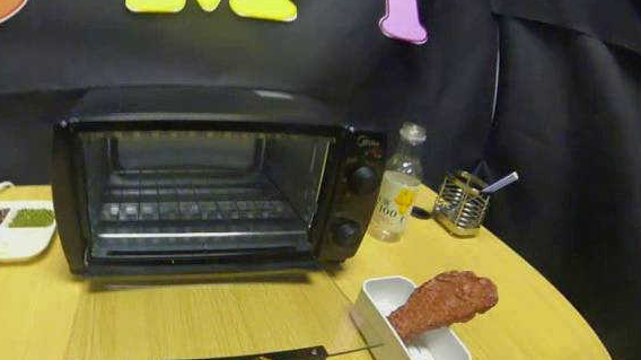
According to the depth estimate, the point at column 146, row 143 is 479 mm from the camera.
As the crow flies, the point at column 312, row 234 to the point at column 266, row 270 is 67 mm.
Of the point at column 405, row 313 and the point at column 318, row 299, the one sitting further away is the point at column 318, row 299.
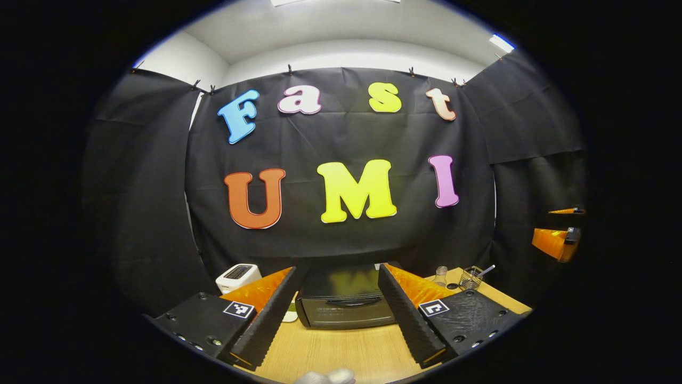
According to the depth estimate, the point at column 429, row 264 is 720 mm from the camera.
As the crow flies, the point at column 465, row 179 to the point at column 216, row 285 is 1520 mm.
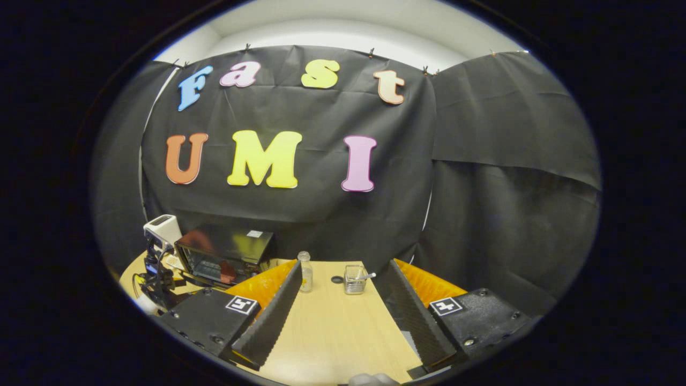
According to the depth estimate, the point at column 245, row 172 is 704 mm from the camera.
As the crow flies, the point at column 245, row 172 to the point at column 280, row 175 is 174 mm.
